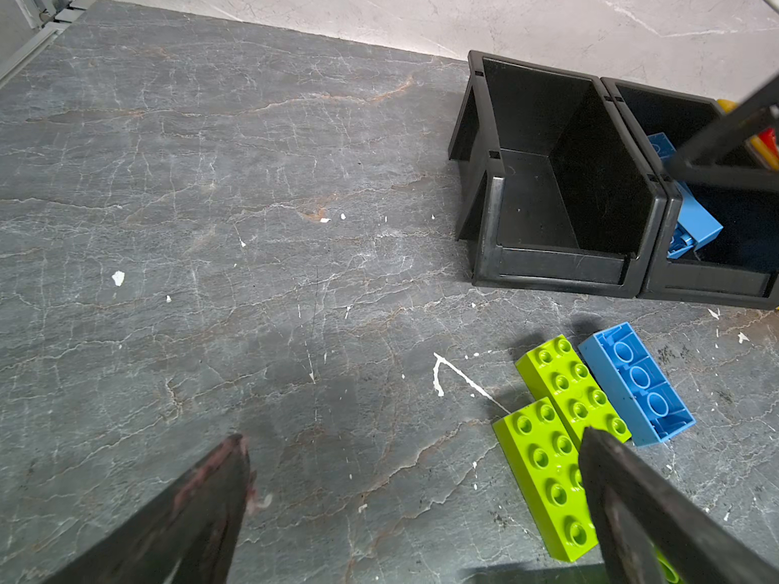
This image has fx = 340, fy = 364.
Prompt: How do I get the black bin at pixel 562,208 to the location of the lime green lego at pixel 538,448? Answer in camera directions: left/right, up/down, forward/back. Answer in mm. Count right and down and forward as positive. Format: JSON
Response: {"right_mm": -69, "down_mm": 138, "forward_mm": -135}

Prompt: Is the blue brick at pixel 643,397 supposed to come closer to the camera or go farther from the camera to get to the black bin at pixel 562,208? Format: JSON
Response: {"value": "farther"}

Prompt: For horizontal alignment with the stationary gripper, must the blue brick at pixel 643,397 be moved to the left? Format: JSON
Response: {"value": true}

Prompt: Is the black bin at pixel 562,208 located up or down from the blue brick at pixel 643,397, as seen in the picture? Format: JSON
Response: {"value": "up"}

